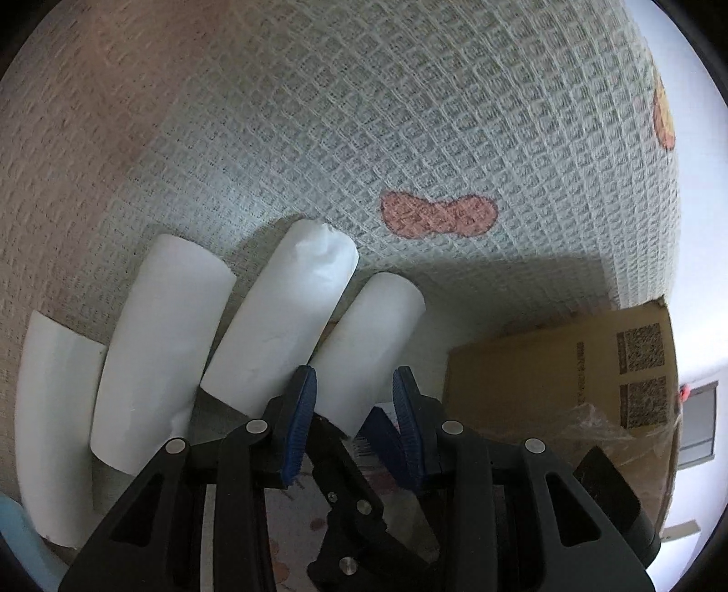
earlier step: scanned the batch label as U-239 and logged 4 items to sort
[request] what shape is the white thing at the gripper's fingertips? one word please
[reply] cylinder
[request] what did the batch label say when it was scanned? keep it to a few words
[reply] batch label U-239
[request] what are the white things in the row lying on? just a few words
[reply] a textured, patterned cloth
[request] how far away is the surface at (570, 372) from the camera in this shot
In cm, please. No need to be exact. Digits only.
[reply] 14
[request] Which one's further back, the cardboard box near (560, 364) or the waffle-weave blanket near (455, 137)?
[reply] cardboard box
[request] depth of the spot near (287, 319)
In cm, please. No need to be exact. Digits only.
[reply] 12
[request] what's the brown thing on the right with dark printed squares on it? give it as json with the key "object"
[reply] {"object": "cardboard box"}
